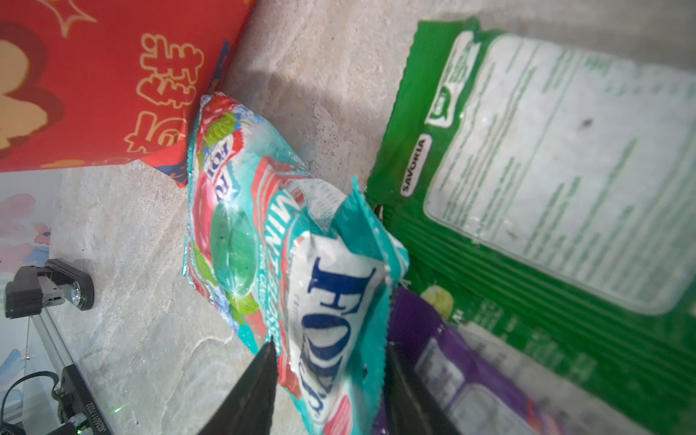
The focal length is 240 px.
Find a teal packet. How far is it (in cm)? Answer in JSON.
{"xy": [295, 261], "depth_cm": 7.7}
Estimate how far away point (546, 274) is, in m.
0.065
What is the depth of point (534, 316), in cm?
6.7
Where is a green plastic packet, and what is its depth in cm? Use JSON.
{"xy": [533, 182], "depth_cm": 6.5}
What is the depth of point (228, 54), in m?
0.143
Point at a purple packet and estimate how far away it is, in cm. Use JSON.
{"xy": [484, 404], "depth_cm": 6.8}
